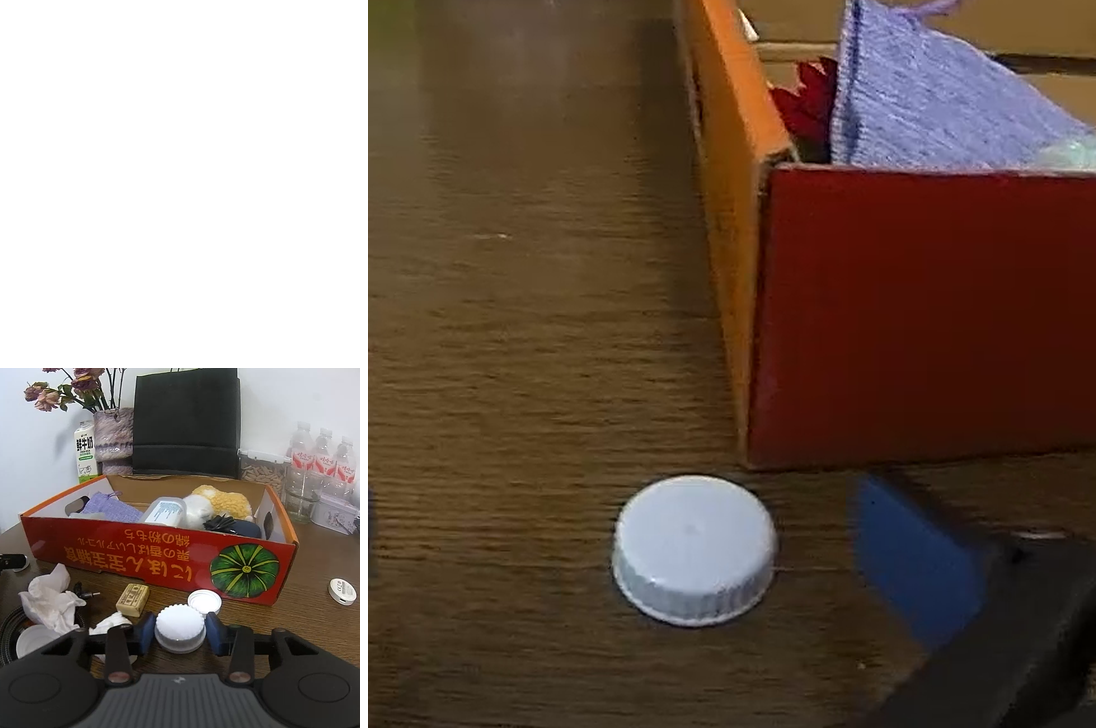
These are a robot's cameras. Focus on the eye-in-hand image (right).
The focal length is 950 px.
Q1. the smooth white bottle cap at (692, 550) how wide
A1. 29 millimeters

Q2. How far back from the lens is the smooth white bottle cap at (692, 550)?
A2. 164 millimeters

